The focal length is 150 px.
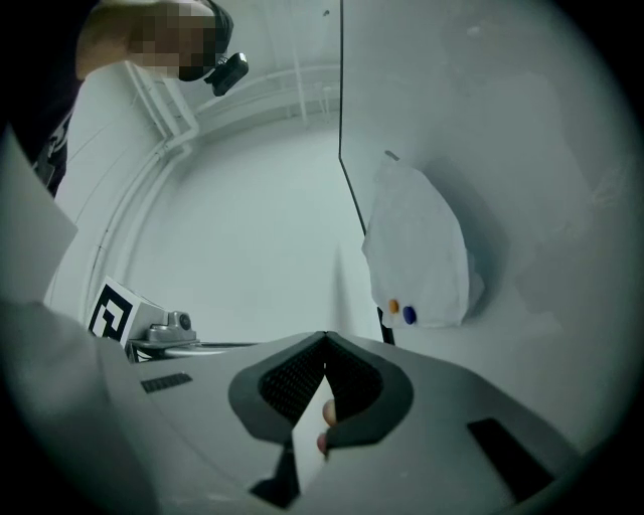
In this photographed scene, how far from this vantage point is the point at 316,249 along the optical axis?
781mm

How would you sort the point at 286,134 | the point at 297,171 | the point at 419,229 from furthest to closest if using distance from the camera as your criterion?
the point at 286,134, the point at 297,171, the point at 419,229

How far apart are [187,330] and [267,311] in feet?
1.946

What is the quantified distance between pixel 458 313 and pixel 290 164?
1377 millimetres

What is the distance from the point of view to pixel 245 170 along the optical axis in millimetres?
1180

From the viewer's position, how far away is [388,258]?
0.256 m

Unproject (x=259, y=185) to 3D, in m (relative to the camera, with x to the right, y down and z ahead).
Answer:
(-0.487, -0.554, 1.057)

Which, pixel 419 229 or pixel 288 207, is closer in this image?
pixel 419 229

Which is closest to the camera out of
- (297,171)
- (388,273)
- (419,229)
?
(419,229)

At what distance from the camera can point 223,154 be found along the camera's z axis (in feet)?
4.638

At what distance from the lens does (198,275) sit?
785 mm

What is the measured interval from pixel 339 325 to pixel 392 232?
1.715 feet

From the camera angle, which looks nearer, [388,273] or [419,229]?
[419,229]

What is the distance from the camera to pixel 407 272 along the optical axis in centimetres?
20.1

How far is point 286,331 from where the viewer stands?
63.0 cm

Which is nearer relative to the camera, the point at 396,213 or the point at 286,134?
the point at 396,213

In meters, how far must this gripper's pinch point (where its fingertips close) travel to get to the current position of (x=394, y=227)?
0.175

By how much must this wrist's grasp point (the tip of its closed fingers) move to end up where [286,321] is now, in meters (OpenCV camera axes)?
(-0.157, 0.237, 0.542)

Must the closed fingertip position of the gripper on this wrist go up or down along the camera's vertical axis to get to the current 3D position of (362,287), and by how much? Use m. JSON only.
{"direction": "down", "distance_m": 0.083}

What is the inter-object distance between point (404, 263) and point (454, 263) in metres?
0.107

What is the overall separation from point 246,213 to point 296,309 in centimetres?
71.9

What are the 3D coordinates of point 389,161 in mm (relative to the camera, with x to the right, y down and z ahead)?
(77, -110, 149)

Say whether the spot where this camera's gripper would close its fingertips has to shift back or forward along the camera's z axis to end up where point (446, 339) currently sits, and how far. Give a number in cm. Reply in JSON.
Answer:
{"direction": "forward", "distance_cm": 2.5}

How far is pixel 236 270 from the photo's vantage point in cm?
77.6

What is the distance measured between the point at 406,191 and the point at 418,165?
46 millimetres

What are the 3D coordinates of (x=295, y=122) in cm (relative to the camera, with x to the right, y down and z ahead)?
(-35.0, -175.1, 156.6)

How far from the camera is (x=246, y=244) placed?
0.838 metres
